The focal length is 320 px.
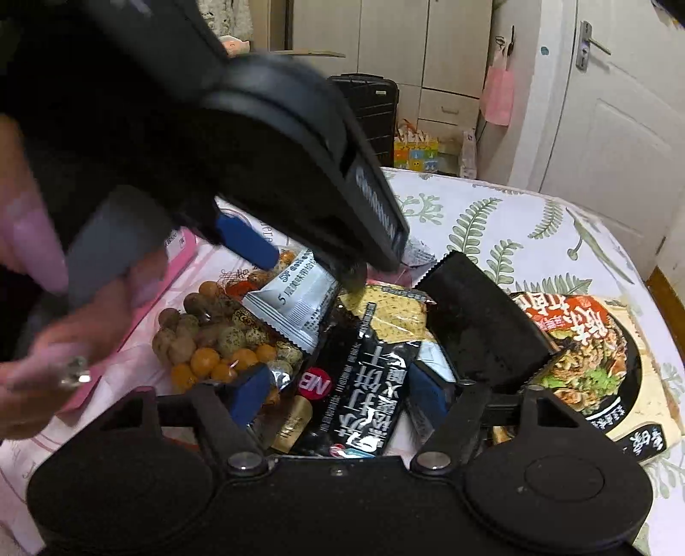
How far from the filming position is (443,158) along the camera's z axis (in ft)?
5.41

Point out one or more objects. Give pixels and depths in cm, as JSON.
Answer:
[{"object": "large flat noodle packet", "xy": [599, 355], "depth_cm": 14.5}, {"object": "stiff-looking plain black packet", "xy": [480, 325], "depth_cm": 16.7}, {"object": "black cracker packet", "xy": [363, 376], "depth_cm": 15.4}]

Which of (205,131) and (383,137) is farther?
(383,137)

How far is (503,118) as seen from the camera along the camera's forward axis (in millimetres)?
1084

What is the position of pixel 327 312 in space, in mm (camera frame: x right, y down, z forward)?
(-6, 8, 180)

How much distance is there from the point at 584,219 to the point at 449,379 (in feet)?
1.50

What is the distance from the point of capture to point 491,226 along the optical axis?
34.0cm

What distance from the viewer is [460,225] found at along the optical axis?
0.34 m

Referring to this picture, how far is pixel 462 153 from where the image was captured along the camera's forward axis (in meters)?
1.55

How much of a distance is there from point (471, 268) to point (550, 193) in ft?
4.10

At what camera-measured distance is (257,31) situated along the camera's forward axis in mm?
1286

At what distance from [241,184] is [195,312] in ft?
0.43

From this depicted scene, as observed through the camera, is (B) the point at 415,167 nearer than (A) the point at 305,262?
No

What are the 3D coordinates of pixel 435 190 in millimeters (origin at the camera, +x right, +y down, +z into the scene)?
(133, -145, 406)

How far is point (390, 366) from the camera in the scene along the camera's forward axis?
155 millimetres

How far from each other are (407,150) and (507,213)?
1390mm

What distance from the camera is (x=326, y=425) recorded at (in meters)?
0.14

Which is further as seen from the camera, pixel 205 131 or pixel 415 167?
pixel 415 167
